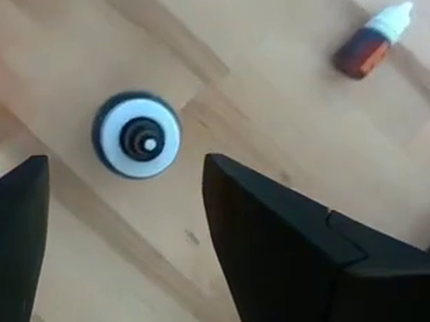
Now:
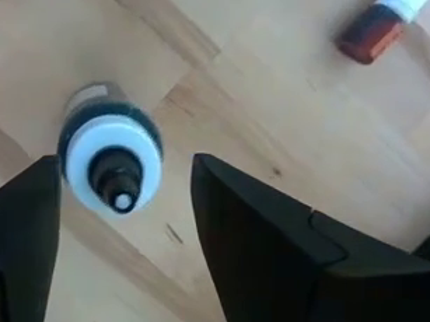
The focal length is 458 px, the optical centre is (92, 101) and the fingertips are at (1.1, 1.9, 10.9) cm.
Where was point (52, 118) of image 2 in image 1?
[81, 127]
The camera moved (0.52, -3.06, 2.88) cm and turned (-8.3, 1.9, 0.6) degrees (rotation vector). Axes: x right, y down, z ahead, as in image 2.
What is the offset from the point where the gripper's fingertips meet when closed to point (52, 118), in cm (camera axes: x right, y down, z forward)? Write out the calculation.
Same point in image 1: (81, 127)
Lens distortion: small
With the camera's turn undone = (81, 127) rotated by (8.3, -1.9, -0.6) degrees = (66, 61)
Disparity in y = 61 - 118 = -57 px
Pixels from centre = 61 - 101 = -40 px
Depth = (focal length * move down - pixels from centre * move ahead) / disparity = (458 * (-3.06) - (-40) * 2.88) / (-57) = (-1401.48 - (-115.2)) / (-57) = -1286.28 / (-57) = 22.6 cm
Right of the camera = (x - centre x) * depth / focal length = (52 - 92) * 22.6 / 458 = -2.0 cm
Down from the camera = (y - centre y) * depth / focal length = (118 - 101) * 22.6 / 458 = 0.8 cm
Offset = (right, down, depth) - fingertips = (-2.0, 0.8, 22.6) - (1.1, 1.9, 10.9) = (-3.1, -1.1, 11.7) cm
Between the fingers? no
